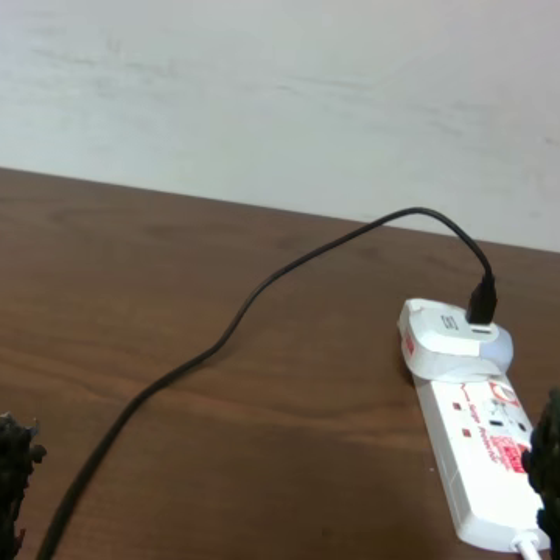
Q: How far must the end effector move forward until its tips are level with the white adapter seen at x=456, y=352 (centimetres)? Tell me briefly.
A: Roughly 21.0 centimetres.
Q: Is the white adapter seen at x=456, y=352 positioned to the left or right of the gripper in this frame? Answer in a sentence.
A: I'm going with right.
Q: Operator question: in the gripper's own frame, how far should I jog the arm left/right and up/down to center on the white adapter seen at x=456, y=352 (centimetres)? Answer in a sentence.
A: The gripper should go 12.3 centimetres to the right and 11.1 centimetres down.
